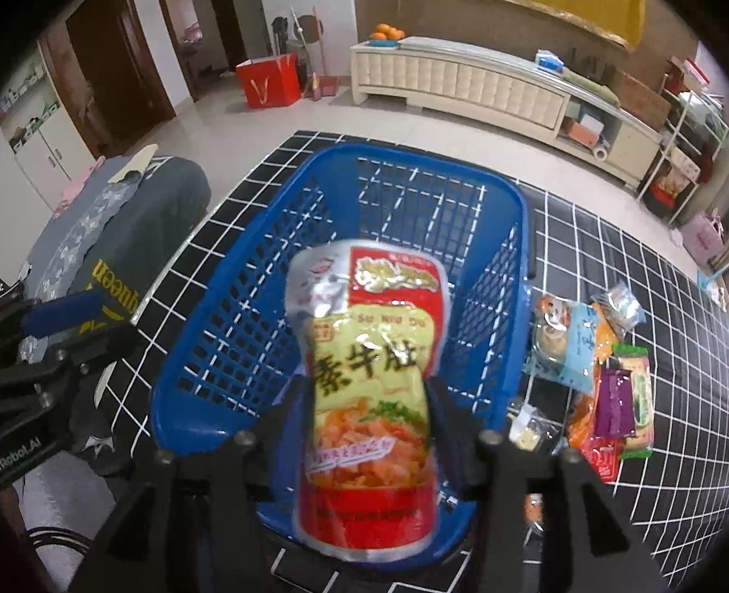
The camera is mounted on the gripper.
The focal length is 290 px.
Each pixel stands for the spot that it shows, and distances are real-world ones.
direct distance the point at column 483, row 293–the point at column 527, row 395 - 114 millimetres
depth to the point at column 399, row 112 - 1371 millimetres
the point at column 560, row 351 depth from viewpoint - 216 millimetres
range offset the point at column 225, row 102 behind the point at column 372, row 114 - 457 millimetres
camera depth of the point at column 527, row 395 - 234 millimetres
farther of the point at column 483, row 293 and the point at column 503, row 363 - The point at column 483, row 293
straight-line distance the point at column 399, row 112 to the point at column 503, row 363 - 1644 millimetres
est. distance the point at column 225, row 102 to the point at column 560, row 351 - 2710 millimetres
